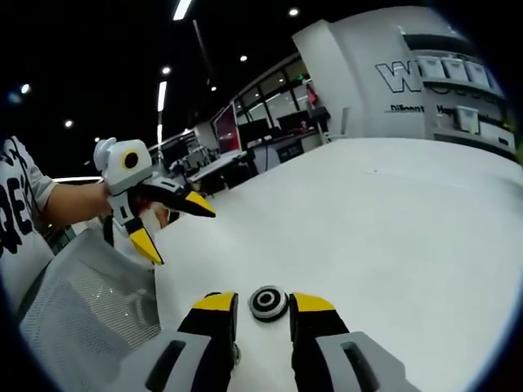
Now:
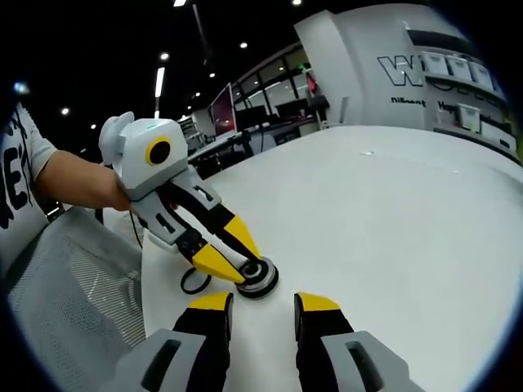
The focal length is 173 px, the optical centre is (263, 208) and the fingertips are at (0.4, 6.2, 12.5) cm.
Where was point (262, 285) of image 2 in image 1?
[274, 312]
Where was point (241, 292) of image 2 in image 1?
[254, 315]
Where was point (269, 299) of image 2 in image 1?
[280, 324]
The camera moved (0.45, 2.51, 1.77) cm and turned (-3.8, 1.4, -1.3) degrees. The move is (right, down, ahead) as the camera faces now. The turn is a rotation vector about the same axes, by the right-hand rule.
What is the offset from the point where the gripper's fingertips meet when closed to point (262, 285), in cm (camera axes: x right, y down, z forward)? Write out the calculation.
Same point in image 1: (274, 312)
Lens distortion: too large to triangulate
Depth ≈ 14.1 cm
Right of the camera ≈ -0.1 cm
Down from the camera ≈ 6.8 cm
Offset = (right, down, depth) - fingertips = (-0.1, 6.8, 14.1) - (0.4, 6.2, 12.5) = (-0.5, 0.6, 1.6) cm
Between the fingers? no
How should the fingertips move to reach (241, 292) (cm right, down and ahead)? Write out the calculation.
Same point in image 1: (254, 315)
Lens distortion: too large to triangulate
Depth ≈ 14.9 cm
Right of the camera ≈ -2.0 cm
Down from the camera ≈ 8.0 cm
Offset = (right, down, depth) - fingertips = (-2.0, 8.0, 14.9) - (0.4, 6.2, 12.5) = (-2.4, 1.8, 2.4) cm
Between the fingers? no
